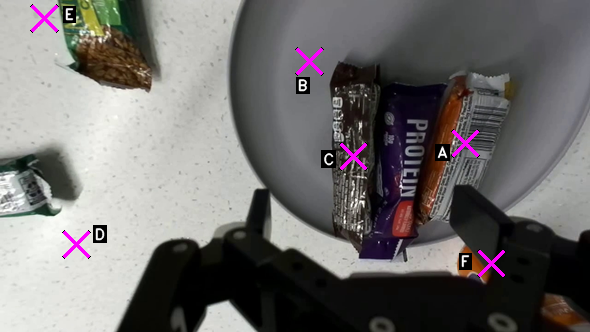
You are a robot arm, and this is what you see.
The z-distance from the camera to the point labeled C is 23.1 cm.
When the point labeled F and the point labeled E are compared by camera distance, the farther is the point labeled E.
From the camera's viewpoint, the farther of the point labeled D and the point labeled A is the point labeled D.
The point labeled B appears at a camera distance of 24.0 cm.
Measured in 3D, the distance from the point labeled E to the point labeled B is 17.8 cm.
